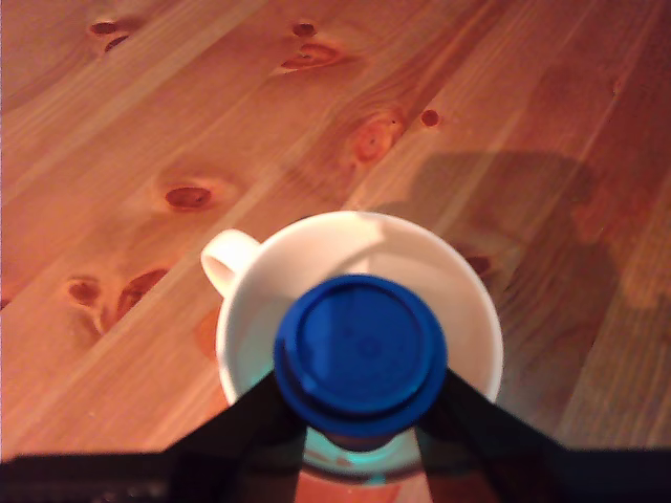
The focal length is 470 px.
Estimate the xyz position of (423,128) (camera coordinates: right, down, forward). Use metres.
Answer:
(0.051, -0.077, 0.285)

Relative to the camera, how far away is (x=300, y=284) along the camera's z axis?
165mm

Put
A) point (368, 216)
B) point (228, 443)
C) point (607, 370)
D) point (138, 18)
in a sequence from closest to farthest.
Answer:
1. point (228, 443)
2. point (368, 216)
3. point (607, 370)
4. point (138, 18)

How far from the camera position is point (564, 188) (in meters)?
0.268

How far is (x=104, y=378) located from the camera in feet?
0.672

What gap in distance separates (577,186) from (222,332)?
0.736ft

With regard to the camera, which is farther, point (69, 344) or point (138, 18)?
point (138, 18)

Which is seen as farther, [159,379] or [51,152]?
[51,152]

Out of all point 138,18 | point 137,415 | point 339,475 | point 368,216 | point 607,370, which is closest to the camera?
point 339,475

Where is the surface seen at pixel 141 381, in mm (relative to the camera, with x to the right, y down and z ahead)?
(-85, 54, 205)

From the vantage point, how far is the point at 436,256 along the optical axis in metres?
0.153

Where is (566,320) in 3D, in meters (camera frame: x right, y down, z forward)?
(0.110, 0.031, 0.229)

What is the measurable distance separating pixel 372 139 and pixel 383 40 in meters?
0.089

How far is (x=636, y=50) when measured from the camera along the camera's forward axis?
0.329m

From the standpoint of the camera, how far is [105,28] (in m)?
0.311

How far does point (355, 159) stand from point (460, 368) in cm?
15.6

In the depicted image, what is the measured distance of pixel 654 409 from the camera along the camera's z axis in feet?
0.692

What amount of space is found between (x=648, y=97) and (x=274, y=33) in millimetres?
248

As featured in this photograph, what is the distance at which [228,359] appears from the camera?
131 millimetres

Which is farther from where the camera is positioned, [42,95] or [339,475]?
[42,95]

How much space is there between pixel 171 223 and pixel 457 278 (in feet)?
0.514

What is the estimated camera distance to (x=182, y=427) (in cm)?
19.7

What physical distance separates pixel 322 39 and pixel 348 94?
0.175ft
